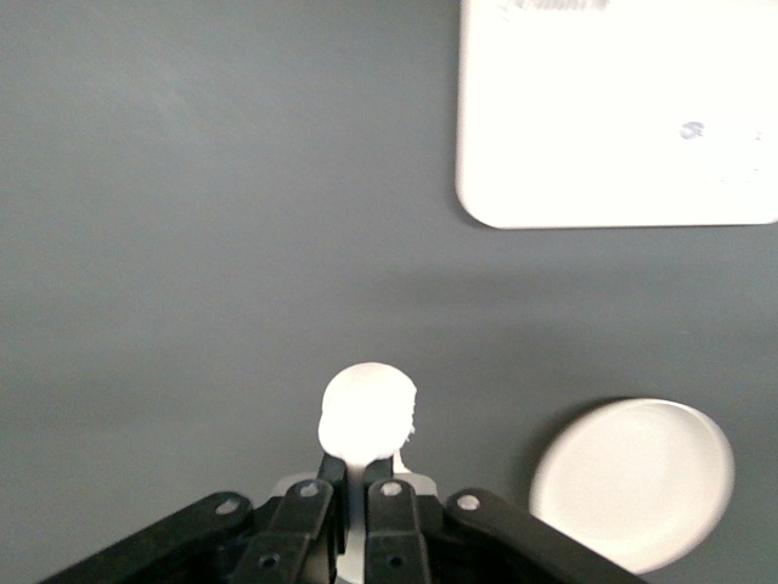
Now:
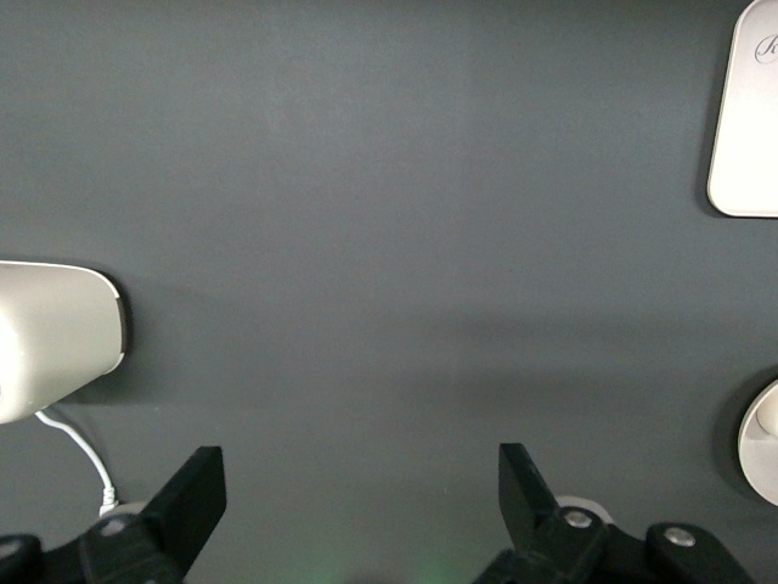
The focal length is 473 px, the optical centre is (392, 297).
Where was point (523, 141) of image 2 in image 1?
[199, 134]
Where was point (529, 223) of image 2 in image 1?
[228, 247]
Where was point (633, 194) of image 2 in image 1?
[366, 200]
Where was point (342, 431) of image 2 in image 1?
[18, 542]
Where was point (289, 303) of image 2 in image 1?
out of view
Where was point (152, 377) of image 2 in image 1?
out of view
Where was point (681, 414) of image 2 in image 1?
[468, 473]
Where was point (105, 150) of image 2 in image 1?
out of view
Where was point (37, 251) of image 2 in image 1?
out of view
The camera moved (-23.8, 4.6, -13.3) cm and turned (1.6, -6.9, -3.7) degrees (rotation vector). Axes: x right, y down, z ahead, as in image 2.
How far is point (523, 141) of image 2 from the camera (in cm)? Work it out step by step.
Same point in image 1: (199, 134)
Lens distortion: small
With the camera's turn undone = (199, 134) rotated by (-1.6, 6.9, 3.7) degrees = (274, 145)
Parallax in x = 274 − 523 = -249 px
Pixels from centre = 274 − 392 = -118 px
Depth = (focal length × move right − pixels from centre × move ahead) ÷ parallax = (473 × (-23.8) − (-118) × (-13.3)) ÷ (-249) = (-11257.4 − 1569.4) ÷ (-249) = -12826.8 ÷ (-249) = 51.5 cm
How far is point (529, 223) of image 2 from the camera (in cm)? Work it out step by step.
Same point in image 1: (228, 247)
Lens distortion: small
With the camera's turn undone = (228, 247) rotated by (-1.6, 6.9, 3.7) degrees = (293, 253)
Parallax in x = 293 − 529 = -236 px
Pixels from centre = 293 − 392 = -99 px
Depth = (focal length × move right − pixels from centre × move ahead) ÷ parallax = (473 × (-23.8) − (-99) × (-13.3)) ÷ (-236) = (-11257.4 − 1316.7) ÷ (-236) = -12574.1 ÷ (-236) = 53.3 cm
